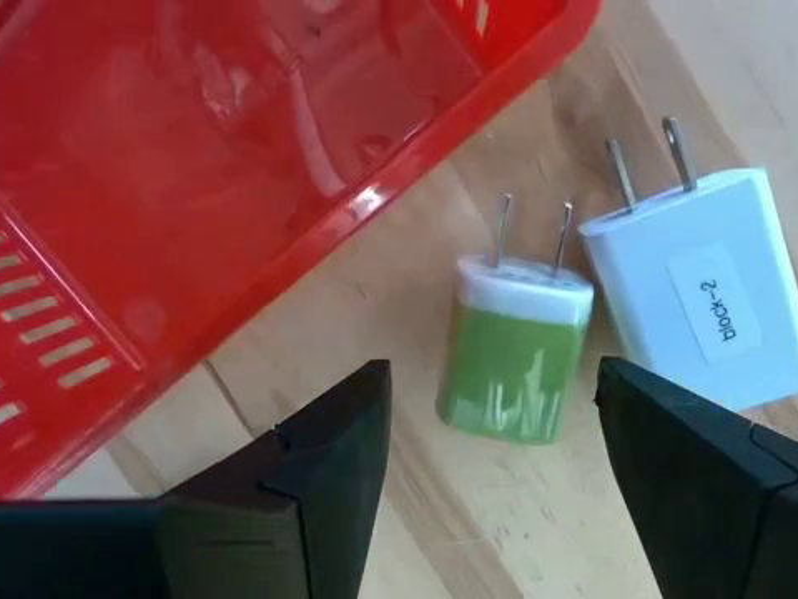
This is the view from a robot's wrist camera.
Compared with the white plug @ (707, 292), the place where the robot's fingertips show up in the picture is lower.
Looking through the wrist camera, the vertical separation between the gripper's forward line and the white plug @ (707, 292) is 17 millimeters up.
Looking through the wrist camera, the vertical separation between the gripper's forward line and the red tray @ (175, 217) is 25 millimeters up.
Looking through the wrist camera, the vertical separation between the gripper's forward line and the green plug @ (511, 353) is 2 millimeters up.
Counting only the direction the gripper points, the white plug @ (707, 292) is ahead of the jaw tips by 12 millimeters.
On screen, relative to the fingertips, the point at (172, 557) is lower.
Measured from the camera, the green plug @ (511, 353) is 121 millimeters away.
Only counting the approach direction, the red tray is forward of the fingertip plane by 47 millimeters.
